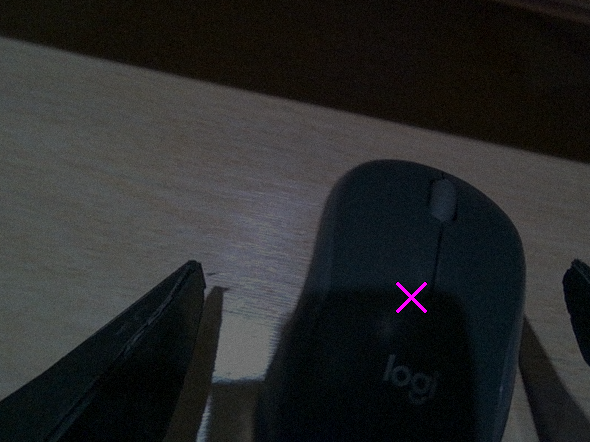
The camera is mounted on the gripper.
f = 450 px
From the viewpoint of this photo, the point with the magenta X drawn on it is 3.7in away.
